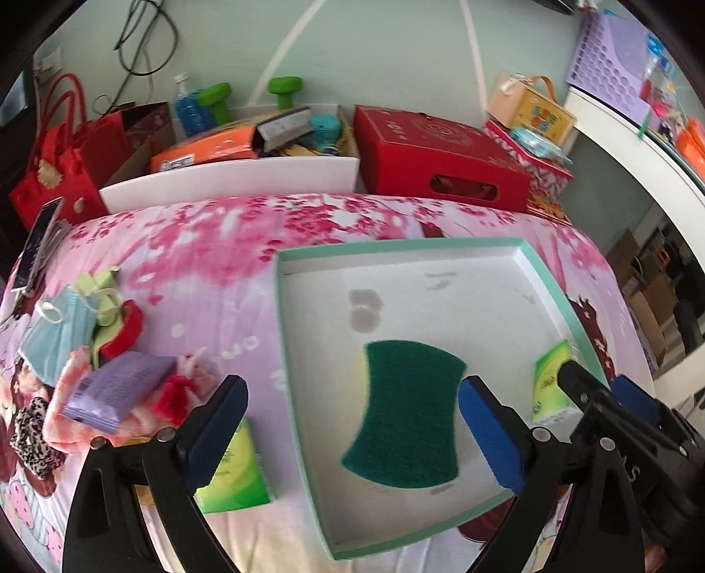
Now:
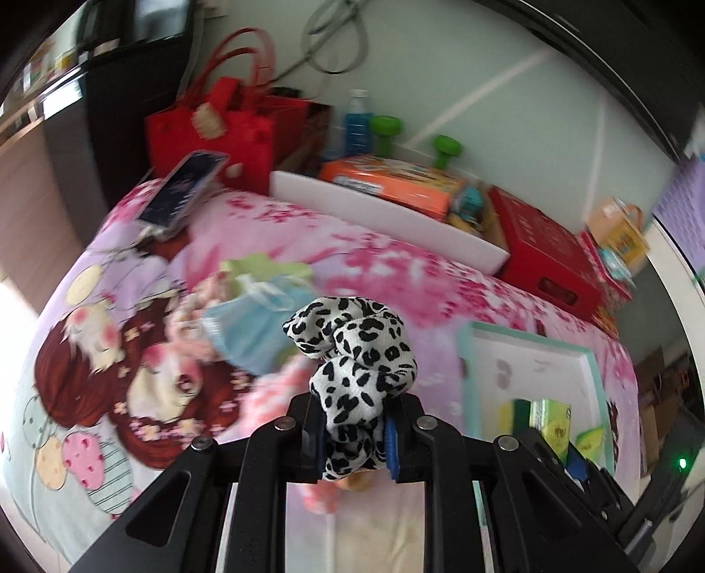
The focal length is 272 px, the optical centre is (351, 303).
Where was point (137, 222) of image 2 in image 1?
[13, 290]
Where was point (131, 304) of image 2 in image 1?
[12, 361]
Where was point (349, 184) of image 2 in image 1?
[169, 167]
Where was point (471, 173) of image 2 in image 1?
[326, 103]
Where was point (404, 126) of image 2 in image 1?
[238, 87]
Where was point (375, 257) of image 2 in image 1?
[182, 228]
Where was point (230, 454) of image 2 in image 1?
on the gripper
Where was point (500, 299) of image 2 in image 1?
[357, 213]
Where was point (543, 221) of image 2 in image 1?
[426, 121]
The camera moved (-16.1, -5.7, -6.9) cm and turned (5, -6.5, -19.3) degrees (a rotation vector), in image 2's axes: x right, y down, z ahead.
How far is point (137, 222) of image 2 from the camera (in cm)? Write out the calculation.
In image 1: (13, 290)
Lens distortion: too large to triangulate
Estimated depth ≈ 27.7 cm
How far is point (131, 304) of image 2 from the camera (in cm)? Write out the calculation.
In image 1: (12, 361)
Lens distortion: too large to triangulate
Estimated depth ≈ 22.5 cm
